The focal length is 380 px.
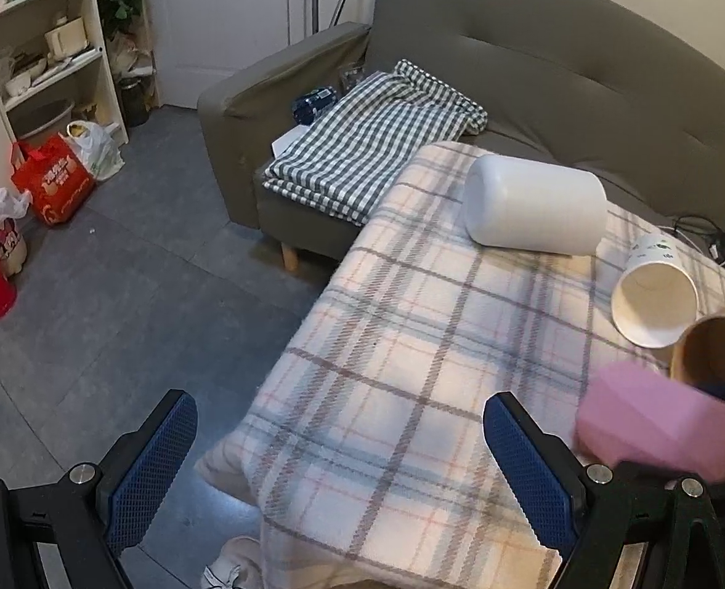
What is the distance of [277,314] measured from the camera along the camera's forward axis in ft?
2.757

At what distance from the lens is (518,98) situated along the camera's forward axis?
786 mm

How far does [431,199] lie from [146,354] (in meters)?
0.726

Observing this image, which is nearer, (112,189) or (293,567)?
(293,567)

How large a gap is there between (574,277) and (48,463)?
0.957 meters

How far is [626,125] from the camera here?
0.687 metres

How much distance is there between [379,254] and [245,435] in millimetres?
151

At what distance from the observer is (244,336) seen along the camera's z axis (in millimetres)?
801

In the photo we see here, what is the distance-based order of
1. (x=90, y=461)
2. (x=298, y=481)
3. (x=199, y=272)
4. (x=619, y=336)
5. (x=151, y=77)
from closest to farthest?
(x=298, y=481) < (x=619, y=336) < (x=90, y=461) < (x=199, y=272) < (x=151, y=77)

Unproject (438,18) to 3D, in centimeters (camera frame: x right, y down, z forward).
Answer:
(20.1, -68.6, 74.8)

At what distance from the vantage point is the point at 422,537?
0.502ft

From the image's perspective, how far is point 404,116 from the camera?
71.6cm

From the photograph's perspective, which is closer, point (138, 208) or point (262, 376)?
point (262, 376)

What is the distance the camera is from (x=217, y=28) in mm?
1124

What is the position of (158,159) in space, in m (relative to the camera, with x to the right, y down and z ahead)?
(-0.776, -0.520, 1.238)

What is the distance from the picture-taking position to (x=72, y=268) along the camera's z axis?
2.861ft

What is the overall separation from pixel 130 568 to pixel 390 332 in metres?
0.686

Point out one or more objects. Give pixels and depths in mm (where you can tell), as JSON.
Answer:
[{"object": "grey sofa", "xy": [569, 72], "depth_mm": 688}, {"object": "pink cup", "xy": [661, 426]}]
